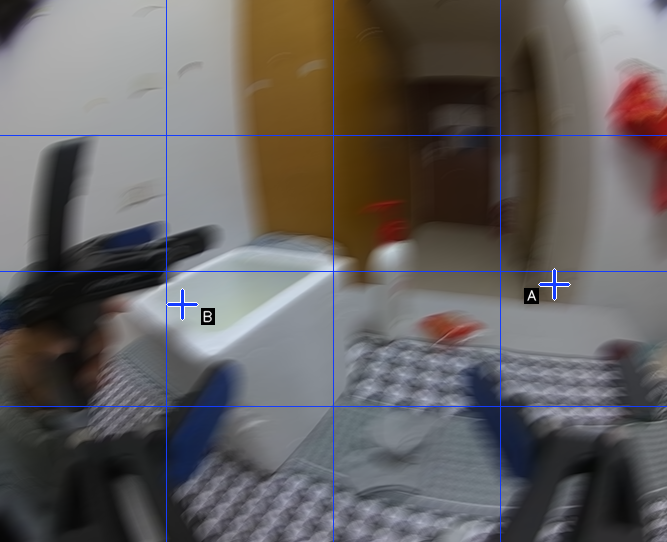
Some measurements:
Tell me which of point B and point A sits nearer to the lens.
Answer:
point B
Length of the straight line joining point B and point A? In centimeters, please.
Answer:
182.7
